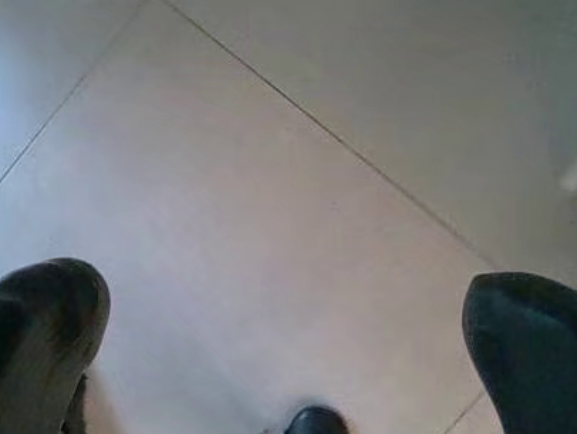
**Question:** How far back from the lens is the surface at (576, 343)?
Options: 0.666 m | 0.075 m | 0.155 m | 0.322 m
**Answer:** 0.075 m

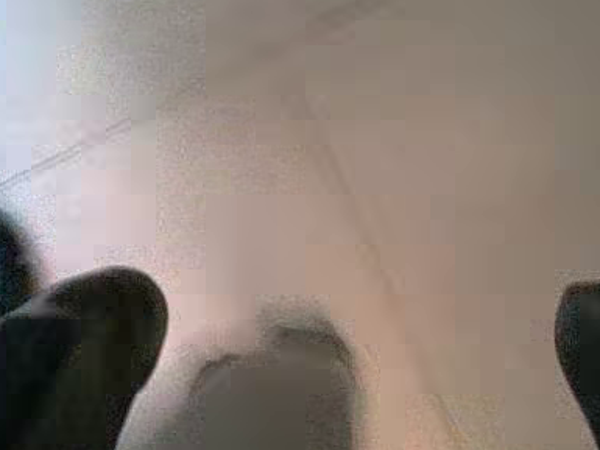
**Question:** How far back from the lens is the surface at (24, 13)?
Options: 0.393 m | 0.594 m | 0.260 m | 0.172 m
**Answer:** 0.594 m

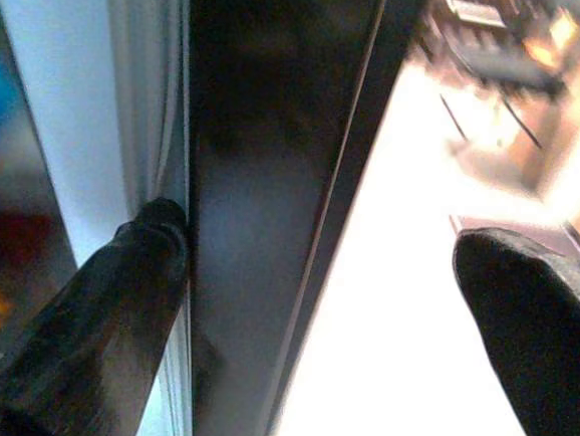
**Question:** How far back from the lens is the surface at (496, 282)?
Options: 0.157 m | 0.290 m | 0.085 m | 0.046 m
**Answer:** 0.085 m

